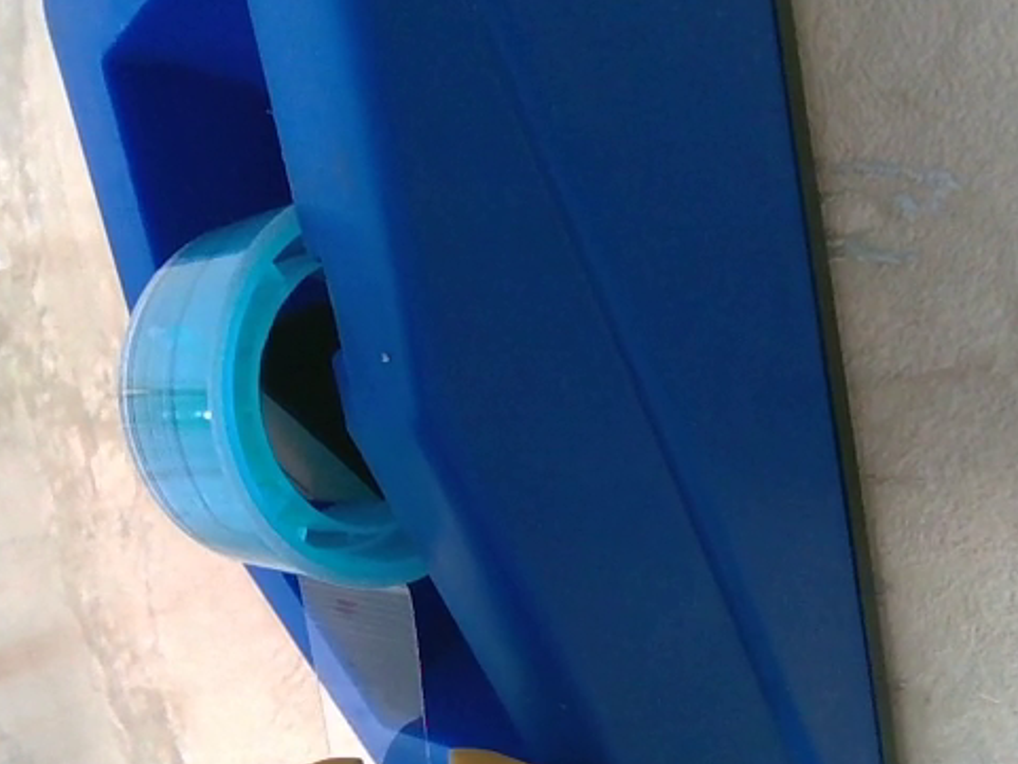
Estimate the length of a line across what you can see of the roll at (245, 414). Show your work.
Physical span: about 3.5 cm
Edges: (184, 246), (303, 574)
Span in pixels = sqrt((303 - 184)^2 + (574 - 246)^2) = 349 px
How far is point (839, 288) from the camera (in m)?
0.104
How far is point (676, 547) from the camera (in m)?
0.085
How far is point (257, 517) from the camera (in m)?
0.074
